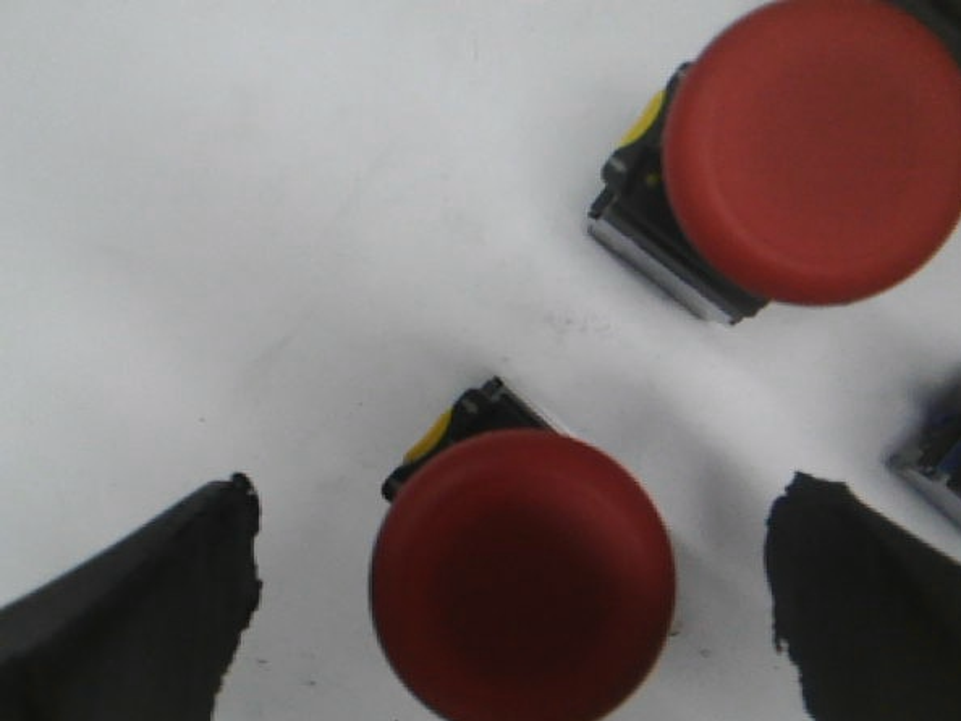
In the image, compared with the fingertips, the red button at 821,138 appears higher.
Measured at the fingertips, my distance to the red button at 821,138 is 2.9 inches.
